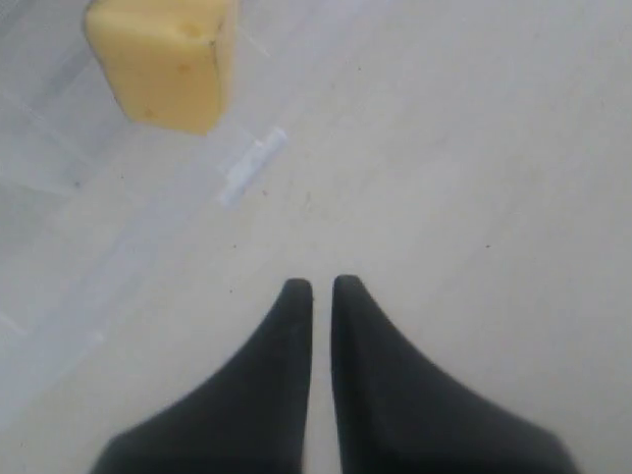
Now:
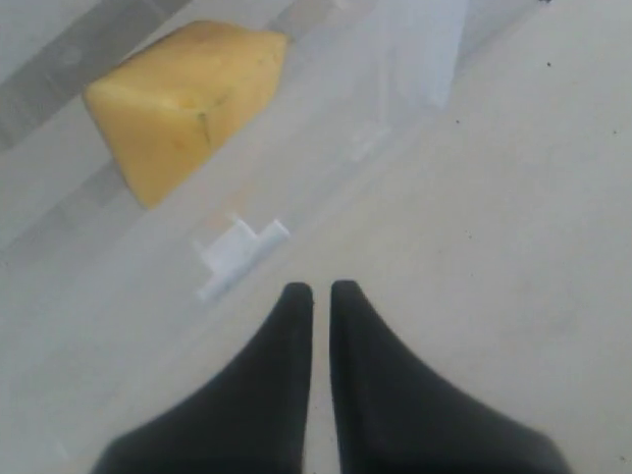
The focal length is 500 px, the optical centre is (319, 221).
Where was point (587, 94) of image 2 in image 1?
out of view
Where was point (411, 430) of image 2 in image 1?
on the gripper
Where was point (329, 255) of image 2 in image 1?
[232, 107]
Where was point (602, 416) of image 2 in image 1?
[475, 224]
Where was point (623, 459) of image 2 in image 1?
[491, 257]
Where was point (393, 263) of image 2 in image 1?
[294, 110]
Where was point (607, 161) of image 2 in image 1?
out of view
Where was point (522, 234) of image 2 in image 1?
[410, 73]
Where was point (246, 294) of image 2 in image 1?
[154, 151]
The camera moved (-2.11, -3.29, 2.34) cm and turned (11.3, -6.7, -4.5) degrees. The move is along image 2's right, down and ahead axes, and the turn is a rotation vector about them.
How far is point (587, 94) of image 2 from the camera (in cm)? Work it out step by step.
Same point in image 1: out of view, so can't triangulate
Depth by eye: about 33.1 cm
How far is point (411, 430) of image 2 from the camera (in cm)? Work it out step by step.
Same point in image 1: it moves with the camera, so can't triangulate
Depth by eye: about 6.4 cm
